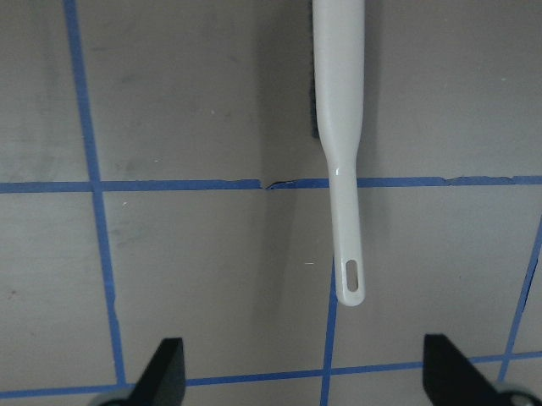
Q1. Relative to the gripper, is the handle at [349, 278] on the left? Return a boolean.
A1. false

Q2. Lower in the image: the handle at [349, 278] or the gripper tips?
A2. the gripper tips

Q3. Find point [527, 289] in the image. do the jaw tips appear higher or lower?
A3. lower

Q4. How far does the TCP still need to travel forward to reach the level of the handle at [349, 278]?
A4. 18.0 cm

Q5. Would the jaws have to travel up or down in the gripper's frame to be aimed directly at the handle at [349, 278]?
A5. down

